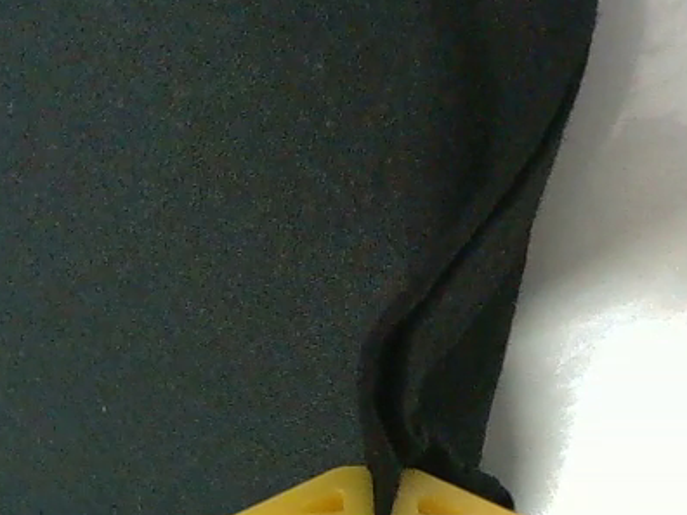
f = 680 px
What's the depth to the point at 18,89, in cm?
About 17.3 cm.
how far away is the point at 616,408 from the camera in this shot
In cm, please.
About 11.9 cm.
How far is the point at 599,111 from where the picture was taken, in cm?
About 10.6 cm.
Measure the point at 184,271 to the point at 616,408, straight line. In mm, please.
About 99 mm.
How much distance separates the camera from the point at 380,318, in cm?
About 13.8 cm.
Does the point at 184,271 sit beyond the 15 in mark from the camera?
No.
